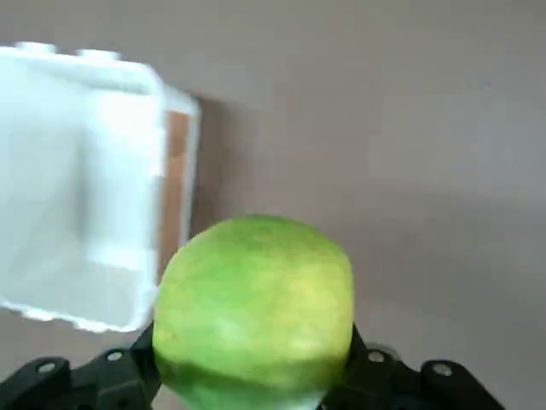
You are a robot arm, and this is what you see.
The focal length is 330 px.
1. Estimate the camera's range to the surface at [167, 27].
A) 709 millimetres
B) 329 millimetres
B
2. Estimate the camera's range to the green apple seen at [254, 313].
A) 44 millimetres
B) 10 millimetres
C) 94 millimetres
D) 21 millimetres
C
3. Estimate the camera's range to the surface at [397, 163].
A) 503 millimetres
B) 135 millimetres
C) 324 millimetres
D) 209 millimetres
C
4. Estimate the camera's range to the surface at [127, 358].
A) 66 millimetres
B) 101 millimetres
B
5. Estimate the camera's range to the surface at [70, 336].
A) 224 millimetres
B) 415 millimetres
B
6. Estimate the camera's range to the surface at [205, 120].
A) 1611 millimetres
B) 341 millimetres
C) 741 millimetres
B
